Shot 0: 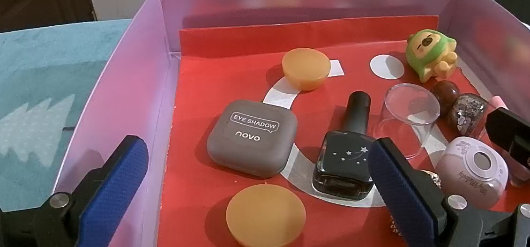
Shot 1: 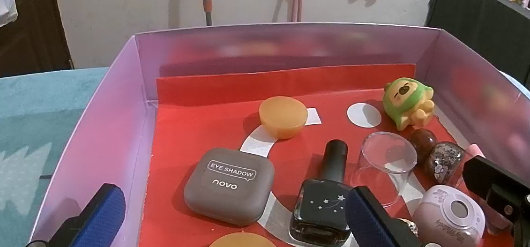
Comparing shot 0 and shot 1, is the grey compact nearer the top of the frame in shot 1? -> no
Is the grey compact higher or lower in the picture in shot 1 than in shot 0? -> lower
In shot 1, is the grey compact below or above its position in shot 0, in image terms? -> below
